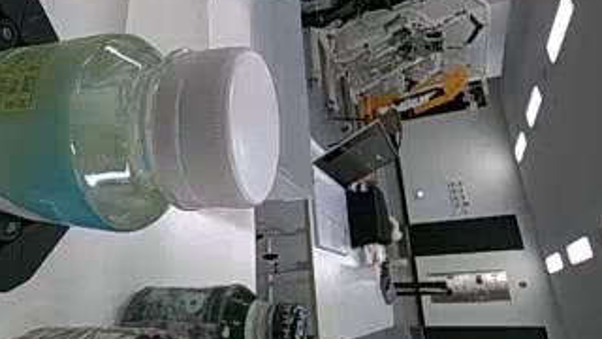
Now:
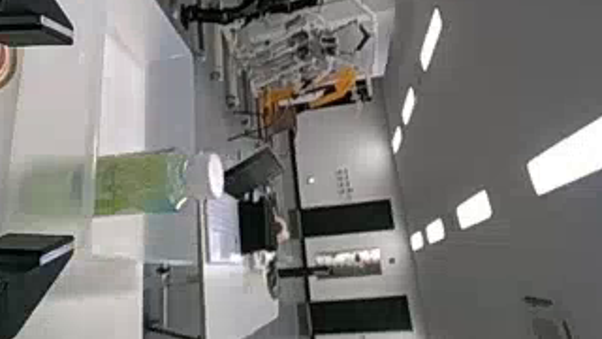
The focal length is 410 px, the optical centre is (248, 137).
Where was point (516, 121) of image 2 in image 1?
out of view
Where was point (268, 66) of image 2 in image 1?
[367, 69]
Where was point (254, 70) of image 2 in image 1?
[353, 76]
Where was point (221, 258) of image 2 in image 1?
[330, 246]
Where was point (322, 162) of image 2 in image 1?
[432, 173]
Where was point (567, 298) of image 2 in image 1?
out of view
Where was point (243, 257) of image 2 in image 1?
[353, 250]
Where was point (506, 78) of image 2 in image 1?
out of view
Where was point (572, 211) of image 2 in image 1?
out of view
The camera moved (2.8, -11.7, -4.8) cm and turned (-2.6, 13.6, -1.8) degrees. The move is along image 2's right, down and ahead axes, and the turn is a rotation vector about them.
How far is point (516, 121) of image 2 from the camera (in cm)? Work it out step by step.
Same point in image 1: out of view, so can't triangulate
Depth by eye ≈ 338.5 cm
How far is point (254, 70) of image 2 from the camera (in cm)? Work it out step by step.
Same point in image 1: (353, 76)
Lens distortion: small
Without the rotation = (353, 76) rotated by (2.6, -13.6, 1.8) degrees = (256, 61)
Parallax in y = 61 - 70 = -9 px, too small to triangulate
Depth by eye ≈ 551.9 cm
